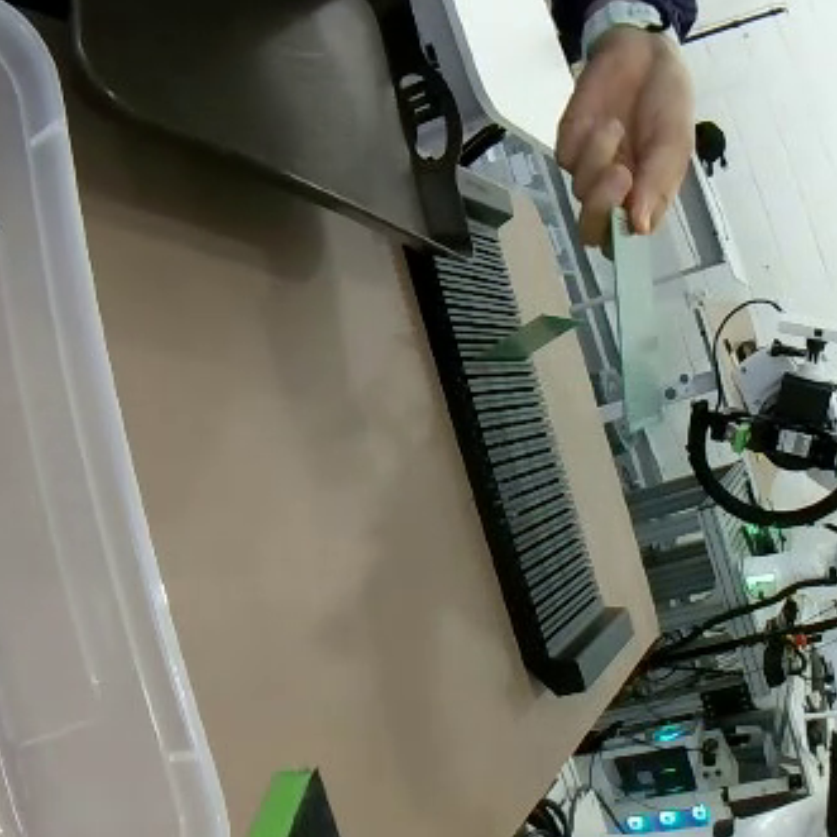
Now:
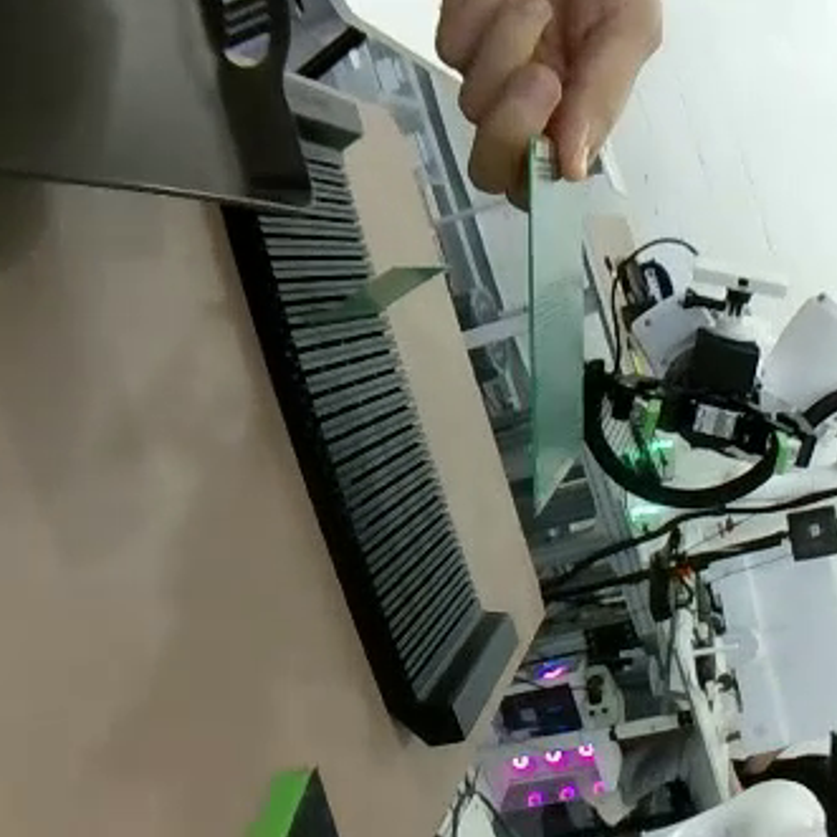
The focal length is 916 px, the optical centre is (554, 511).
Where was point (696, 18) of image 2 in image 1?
[810, 112]
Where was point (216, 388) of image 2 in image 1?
[406, 397]
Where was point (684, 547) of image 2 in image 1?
[799, 620]
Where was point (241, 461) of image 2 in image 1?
[423, 453]
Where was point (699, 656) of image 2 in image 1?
[810, 720]
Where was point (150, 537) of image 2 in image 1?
[361, 491]
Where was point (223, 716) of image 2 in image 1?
[405, 629]
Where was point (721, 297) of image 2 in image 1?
[802, 345]
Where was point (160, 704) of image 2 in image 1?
[363, 606]
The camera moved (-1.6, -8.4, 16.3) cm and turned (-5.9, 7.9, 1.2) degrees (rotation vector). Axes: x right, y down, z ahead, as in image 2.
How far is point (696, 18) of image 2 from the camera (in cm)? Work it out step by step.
Match in image 1: (810, 112)
Lens distortion: too large to triangulate
Estimated depth ≈ 369.2 cm
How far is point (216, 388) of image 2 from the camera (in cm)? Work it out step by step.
Match in image 1: (406, 397)
Lens distortion: too large to triangulate
Estimated depth ≈ 50.9 cm
